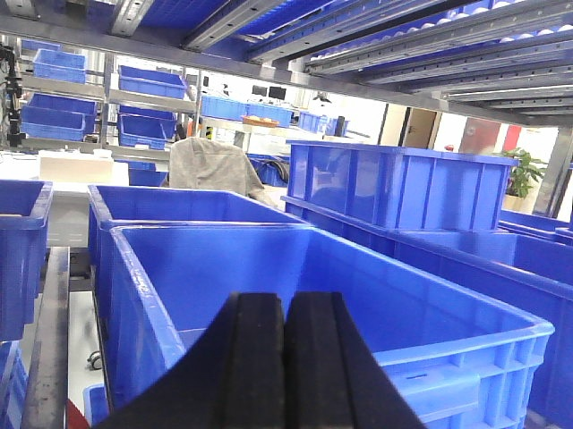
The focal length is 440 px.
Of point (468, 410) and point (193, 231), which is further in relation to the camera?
point (193, 231)

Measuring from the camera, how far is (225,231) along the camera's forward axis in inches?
27.37

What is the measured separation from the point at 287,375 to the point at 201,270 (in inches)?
23.98

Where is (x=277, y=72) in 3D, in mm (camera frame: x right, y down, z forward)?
(1, -383, 1387)

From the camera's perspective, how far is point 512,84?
1289mm

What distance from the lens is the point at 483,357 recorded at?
0.347 metres

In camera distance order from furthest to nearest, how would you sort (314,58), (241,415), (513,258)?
(314,58), (513,258), (241,415)

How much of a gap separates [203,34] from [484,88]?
891 mm

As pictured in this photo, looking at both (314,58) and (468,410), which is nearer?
(468,410)

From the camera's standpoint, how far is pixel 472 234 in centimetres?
91.8

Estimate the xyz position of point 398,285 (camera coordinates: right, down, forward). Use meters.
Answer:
(0.150, 0.112, 0.546)

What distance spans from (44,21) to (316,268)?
35.23 inches

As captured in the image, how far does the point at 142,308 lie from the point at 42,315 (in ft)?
1.201

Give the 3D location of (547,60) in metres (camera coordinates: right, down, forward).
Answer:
(0.624, -0.311, 1.028)

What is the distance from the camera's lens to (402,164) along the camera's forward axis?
2.721 ft

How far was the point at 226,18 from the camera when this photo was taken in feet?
2.986

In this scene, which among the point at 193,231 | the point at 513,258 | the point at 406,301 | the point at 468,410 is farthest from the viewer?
the point at 513,258

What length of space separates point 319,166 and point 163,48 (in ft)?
1.758

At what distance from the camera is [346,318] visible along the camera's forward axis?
106 millimetres

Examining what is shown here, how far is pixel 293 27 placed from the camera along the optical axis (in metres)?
0.996

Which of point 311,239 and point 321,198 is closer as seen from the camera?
point 311,239

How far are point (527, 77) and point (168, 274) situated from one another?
1.063 m

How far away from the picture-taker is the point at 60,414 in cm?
42.2
